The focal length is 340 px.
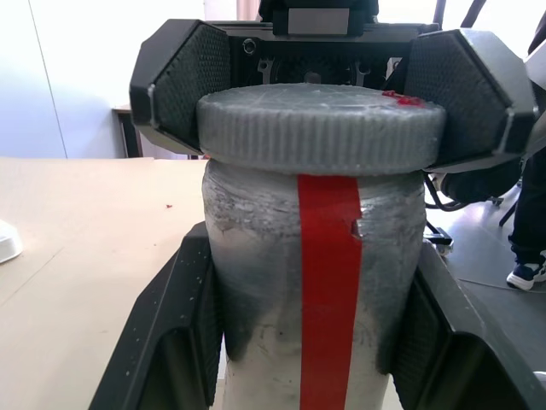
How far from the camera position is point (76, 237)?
0.381 m

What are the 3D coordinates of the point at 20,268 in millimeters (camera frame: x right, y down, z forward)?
(-250, 62, 325)

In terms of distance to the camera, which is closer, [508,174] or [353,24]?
[353,24]

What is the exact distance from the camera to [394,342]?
71mm

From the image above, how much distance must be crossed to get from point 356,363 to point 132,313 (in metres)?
0.045

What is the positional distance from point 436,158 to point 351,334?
3.8 cm

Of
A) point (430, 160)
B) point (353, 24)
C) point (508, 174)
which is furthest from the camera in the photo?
point (508, 174)

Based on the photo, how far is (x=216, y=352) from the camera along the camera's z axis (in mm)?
75

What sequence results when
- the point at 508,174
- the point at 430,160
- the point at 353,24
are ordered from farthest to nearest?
the point at 508,174 → the point at 353,24 → the point at 430,160

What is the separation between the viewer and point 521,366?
2.22 inches

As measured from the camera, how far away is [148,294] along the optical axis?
0.065 meters

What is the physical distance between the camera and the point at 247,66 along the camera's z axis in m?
0.109

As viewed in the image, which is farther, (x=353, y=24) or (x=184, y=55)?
(x=353, y=24)

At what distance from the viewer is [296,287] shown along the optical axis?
0.197 ft

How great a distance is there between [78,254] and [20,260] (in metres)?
0.055

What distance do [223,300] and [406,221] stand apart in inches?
1.60

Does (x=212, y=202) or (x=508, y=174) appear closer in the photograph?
(x=212, y=202)

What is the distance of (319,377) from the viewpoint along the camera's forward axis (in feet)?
0.222

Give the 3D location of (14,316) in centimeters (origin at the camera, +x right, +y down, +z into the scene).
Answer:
(-21.0, 9.0, 26.7)

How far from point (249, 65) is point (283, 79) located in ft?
0.043

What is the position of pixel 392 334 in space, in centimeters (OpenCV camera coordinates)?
(2.4, 2.7, 6.9)

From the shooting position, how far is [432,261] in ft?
0.235
